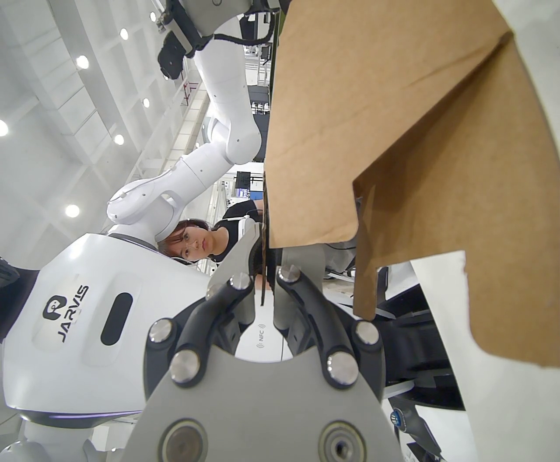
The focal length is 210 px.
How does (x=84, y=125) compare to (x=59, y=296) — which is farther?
(x=84, y=125)

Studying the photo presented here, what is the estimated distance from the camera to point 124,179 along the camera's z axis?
166.61 inches

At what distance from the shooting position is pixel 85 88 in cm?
316.1

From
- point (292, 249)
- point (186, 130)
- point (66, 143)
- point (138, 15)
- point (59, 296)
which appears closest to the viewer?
point (292, 249)

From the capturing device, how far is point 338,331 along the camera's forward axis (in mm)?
64

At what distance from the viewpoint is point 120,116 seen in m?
3.850

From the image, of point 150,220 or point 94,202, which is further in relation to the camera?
point 94,202

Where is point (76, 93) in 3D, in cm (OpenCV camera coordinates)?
(-319.4, -200.1, 303.4)

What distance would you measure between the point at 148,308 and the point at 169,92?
618.4 cm

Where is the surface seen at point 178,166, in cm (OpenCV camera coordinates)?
(-22.5, -12.2, 47.2)

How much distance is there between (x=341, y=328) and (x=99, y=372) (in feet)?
1.147

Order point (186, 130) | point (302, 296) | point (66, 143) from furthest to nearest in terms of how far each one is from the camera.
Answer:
point (186, 130)
point (66, 143)
point (302, 296)

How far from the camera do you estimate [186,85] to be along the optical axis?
5300 mm

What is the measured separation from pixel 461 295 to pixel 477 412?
0.429ft

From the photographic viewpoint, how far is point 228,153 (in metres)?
0.478

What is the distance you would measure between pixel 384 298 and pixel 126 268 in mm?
814

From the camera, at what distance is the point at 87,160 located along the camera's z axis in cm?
344.3

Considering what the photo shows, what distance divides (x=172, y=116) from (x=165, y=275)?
6.019 metres

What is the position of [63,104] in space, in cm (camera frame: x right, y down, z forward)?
(-325.9, -174.5, 287.5)

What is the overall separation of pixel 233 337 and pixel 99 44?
5.131 m

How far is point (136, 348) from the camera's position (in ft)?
0.906

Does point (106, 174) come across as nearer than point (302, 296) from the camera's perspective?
No

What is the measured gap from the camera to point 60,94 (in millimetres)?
2815
